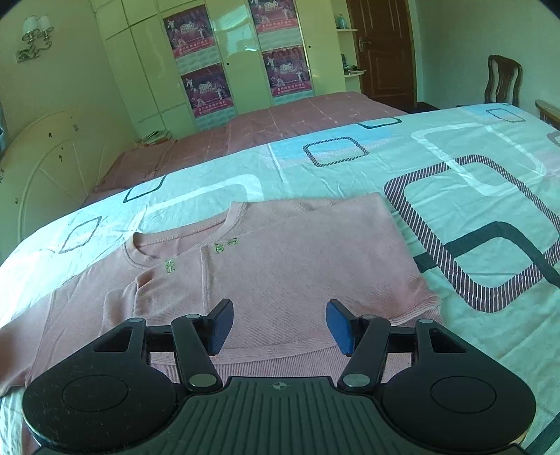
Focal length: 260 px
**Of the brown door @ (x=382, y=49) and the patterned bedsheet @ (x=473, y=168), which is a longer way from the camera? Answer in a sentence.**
Of the brown door @ (x=382, y=49) and the patterned bedsheet @ (x=473, y=168), the more remote from the camera is the brown door.

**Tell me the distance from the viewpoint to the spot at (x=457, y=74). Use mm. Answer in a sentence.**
The estimated depth of the spot at (x=457, y=74) from the camera is 1914 mm.

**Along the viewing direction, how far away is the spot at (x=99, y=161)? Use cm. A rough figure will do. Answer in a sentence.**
The camera is separated from the spot at (x=99, y=161) by 147 cm.

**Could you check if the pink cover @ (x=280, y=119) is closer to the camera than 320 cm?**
yes

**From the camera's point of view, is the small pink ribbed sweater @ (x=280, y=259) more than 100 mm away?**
yes

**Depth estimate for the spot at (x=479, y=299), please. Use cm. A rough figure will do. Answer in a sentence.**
Seen from the camera, the spot at (x=479, y=299) lies at a depth of 20 cm.

